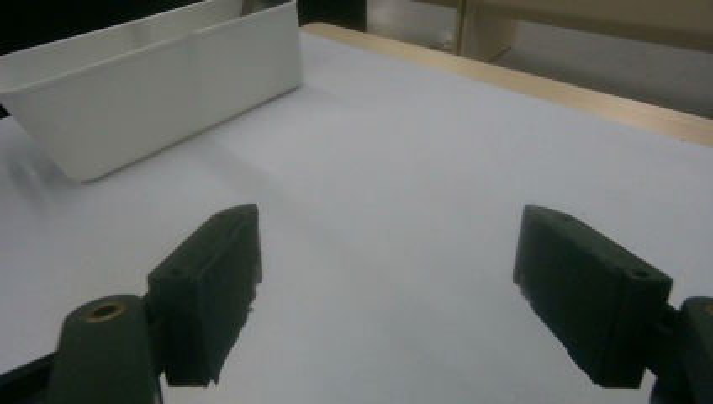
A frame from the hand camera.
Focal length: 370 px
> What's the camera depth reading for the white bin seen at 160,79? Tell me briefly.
Approximately 32.3 centimeters.
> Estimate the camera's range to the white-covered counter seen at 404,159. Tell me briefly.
32.3 centimeters or so.
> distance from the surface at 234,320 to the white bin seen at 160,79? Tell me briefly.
Best guess: 31.6 centimeters.
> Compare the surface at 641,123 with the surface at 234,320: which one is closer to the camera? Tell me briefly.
It's the surface at 234,320.
